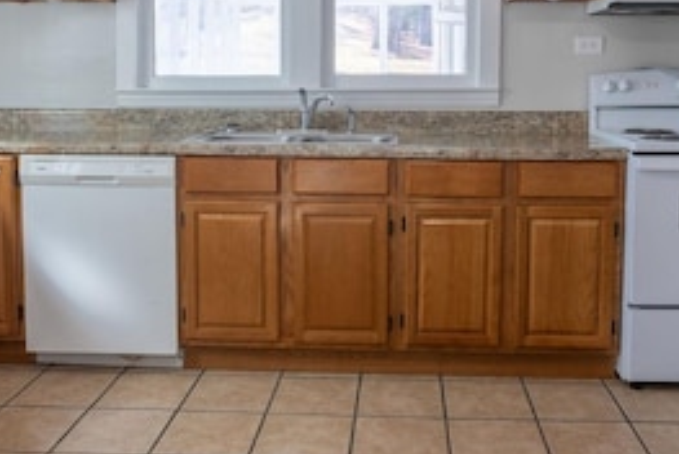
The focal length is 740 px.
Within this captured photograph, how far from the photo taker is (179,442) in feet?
8.07

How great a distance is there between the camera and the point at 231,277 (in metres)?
2.91

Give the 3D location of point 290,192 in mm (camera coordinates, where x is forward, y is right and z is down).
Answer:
(2824, -181, -144)

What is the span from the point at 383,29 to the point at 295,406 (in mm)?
1654

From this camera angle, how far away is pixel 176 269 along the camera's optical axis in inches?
115

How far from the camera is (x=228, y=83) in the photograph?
10.9 feet

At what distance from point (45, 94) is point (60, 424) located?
1547 mm

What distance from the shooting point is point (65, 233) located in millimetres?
2920

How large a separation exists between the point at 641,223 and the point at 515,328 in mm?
605

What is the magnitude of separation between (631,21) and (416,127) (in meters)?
1.05

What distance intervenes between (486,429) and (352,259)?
77 centimetres

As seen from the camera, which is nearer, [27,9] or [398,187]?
[398,187]

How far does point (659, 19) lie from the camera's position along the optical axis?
311cm

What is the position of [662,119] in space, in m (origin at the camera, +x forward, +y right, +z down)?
(3.09, 1.38, -0.46)

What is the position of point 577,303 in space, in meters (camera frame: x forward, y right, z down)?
(2.80, 0.89, 0.27)

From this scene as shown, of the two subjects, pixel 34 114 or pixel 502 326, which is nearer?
pixel 502 326

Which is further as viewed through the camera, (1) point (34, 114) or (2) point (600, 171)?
(1) point (34, 114)

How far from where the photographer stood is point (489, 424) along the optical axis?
8.35 ft

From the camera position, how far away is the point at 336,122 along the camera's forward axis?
10.8 ft

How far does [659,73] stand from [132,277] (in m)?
2.31

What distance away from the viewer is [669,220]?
2.65m
